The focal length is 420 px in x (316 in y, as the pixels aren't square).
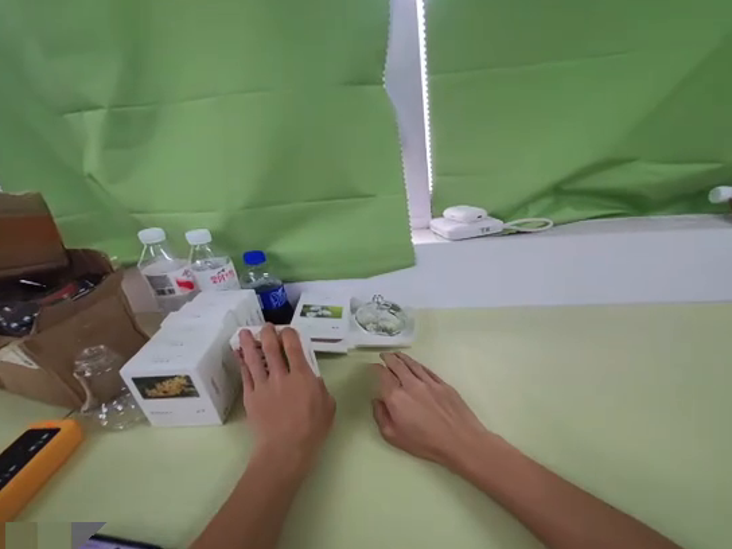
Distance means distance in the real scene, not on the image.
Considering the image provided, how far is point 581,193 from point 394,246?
11.85 inches

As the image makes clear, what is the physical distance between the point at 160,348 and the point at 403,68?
1.741ft

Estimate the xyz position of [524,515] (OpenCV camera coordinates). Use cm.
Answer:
(11.2, 22.4, 31.2)

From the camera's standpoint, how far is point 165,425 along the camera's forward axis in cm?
46.6

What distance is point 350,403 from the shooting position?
1.522 ft

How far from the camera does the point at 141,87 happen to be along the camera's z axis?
52.0 cm

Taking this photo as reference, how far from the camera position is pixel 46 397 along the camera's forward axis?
0.52 metres

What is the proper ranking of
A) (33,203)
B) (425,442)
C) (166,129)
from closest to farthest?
(425,442)
(33,203)
(166,129)

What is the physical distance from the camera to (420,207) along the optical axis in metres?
0.63

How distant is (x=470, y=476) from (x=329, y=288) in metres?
0.39

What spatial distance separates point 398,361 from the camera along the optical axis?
0.47 meters

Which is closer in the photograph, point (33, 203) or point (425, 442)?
point (425, 442)

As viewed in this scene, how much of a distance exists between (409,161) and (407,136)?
0.04m

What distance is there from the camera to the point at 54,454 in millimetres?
429

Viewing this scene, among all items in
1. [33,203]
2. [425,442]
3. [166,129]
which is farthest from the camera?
[166,129]

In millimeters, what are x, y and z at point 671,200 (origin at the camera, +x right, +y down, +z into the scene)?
(450, -145, 620)

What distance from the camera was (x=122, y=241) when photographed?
0.74 m

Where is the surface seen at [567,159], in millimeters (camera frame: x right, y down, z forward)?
(288, -217, 595)

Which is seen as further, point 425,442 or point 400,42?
point 400,42

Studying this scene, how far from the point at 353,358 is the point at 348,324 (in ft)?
0.24

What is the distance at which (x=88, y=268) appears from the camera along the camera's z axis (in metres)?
0.53

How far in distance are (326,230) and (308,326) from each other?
180 millimetres
